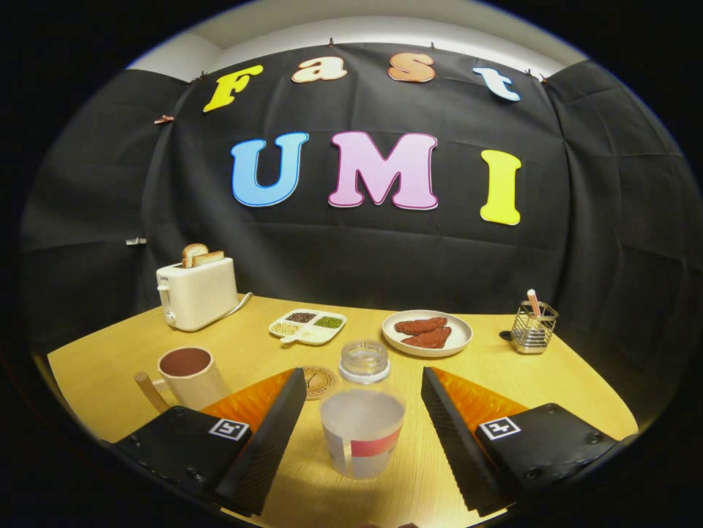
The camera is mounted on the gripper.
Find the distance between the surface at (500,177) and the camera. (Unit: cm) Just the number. 63.3
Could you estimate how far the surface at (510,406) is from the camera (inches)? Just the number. 2.8
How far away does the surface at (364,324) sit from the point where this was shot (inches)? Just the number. 20.5
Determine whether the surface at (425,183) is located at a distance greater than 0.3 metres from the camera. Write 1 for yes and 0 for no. 1
